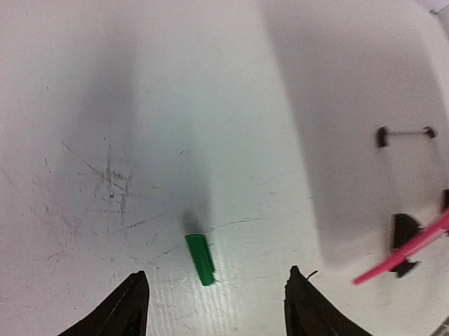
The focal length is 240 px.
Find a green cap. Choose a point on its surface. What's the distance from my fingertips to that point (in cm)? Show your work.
Where the fingertips would meet: at (219, 284), depth ≈ 9.4 cm
Green cap: at (197, 241), depth ≈ 16.8 cm
Ahead = object depth − fingertip depth = 16.8 − 9.4 = 7.4 cm
Right of the fingertips ≈ -1.6 cm
Down from the fingertips ≈ 0.5 cm
Total distance = √(ahead² + right² + down²) = √(7.4² + (-1.6)² + 0.5²) = 7.6 cm
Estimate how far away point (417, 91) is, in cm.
27.5
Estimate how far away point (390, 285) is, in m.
0.213
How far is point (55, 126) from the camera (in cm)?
16.2
